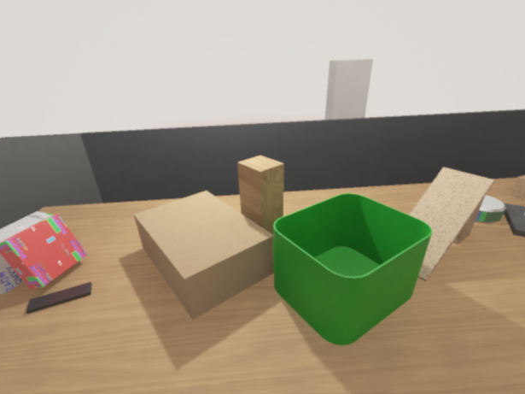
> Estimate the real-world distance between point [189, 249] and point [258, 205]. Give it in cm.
13.7
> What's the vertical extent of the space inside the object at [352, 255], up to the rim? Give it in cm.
11.6
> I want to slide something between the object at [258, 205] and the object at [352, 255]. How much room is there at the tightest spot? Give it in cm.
5.3
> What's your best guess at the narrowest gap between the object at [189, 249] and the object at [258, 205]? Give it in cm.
0.6
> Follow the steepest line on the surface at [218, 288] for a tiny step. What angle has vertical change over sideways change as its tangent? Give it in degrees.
90
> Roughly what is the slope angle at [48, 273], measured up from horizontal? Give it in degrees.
67
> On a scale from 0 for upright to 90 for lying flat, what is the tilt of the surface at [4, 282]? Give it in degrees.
0
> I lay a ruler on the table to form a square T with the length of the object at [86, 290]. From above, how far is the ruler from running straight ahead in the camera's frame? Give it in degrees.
26
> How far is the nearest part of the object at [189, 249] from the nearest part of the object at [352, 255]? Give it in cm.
1.1
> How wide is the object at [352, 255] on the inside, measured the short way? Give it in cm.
15.5
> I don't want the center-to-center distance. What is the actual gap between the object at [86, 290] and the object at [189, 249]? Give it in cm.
10.4
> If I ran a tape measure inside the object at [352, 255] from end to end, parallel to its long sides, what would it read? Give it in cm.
18.6
